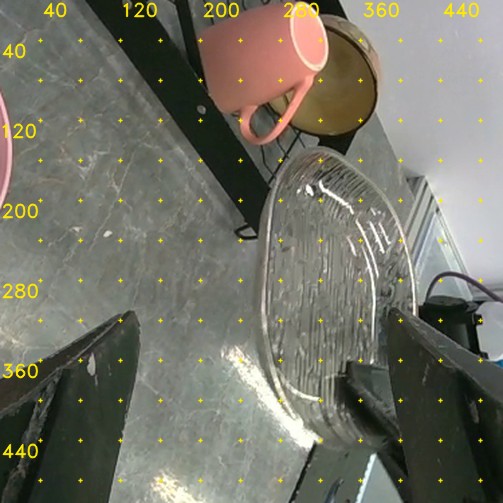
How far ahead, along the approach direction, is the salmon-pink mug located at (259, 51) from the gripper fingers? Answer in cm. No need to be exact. 33
